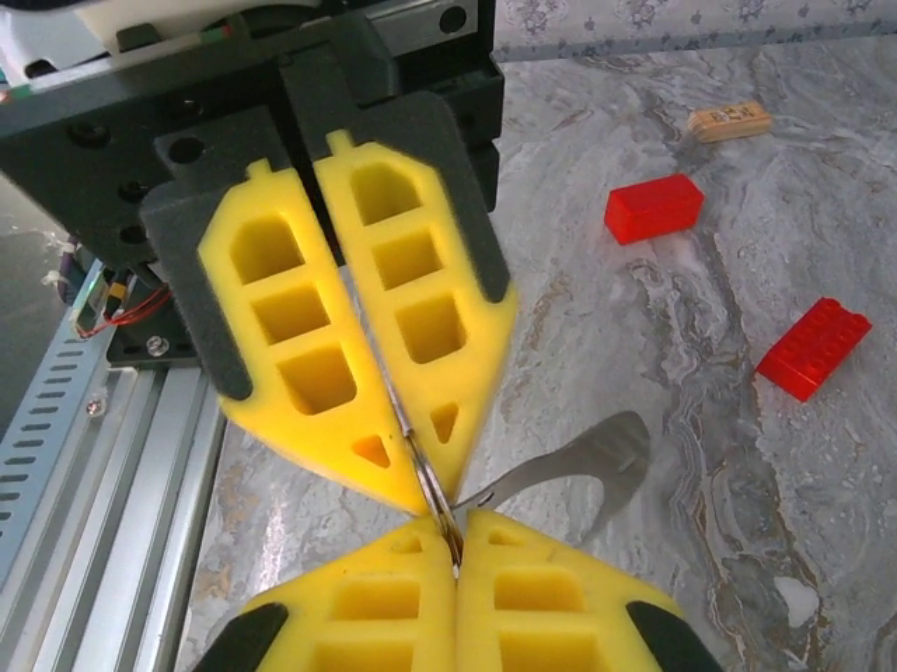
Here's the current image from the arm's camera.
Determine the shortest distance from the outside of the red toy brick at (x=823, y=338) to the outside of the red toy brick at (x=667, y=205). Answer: 10.0 cm
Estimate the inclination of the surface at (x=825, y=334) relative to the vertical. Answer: 87°
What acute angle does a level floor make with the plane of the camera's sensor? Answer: 37°
